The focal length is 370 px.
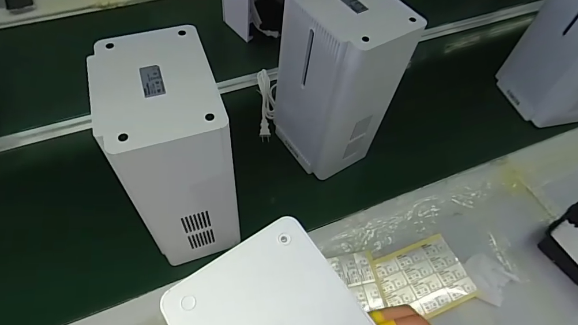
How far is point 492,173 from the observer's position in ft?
2.666

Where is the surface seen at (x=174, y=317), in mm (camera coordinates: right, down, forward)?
(-89, 120, 290)

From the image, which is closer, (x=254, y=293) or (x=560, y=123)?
(x=254, y=293)

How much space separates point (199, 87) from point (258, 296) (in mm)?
250

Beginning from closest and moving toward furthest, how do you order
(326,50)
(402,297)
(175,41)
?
(175,41), (326,50), (402,297)

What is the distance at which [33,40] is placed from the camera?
1.002m

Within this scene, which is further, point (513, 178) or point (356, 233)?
point (513, 178)

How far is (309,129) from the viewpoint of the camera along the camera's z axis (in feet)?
2.310

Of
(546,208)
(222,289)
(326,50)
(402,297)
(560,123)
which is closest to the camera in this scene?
(222,289)

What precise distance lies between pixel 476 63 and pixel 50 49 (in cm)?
122.7

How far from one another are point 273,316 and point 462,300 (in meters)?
0.494

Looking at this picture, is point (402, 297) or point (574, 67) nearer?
point (402, 297)

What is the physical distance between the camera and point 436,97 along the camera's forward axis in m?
1.218

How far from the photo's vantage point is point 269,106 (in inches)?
34.16

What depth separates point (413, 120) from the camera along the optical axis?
130.7cm

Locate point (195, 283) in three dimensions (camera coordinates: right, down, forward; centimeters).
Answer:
(-7.6, 9.8, 30.1)

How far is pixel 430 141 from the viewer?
125.8cm

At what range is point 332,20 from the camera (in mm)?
533

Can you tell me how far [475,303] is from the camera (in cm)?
65.8

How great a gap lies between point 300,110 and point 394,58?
0.672 feet

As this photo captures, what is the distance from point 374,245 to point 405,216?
91 millimetres

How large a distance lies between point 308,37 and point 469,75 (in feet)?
2.437

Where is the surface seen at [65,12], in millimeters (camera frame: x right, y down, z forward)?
(-648, -435, 1029)
